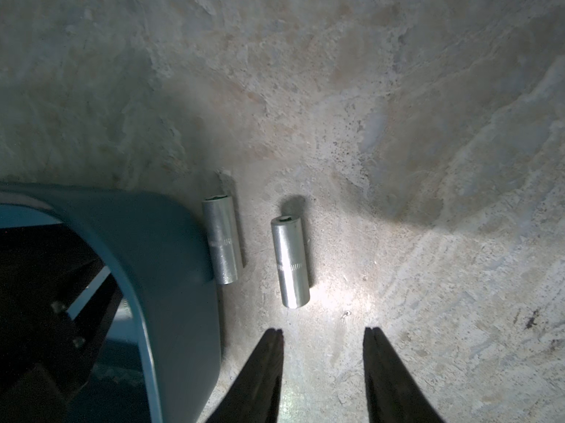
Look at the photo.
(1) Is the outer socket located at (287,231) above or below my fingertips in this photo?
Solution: In the photo, the outer socket located at (287,231) is above the fingertips.
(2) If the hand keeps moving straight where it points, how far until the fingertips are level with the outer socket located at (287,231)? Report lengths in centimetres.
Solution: Estimated 4.6 centimetres.
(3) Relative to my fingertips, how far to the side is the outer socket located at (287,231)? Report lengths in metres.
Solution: 0.016 metres to the left.
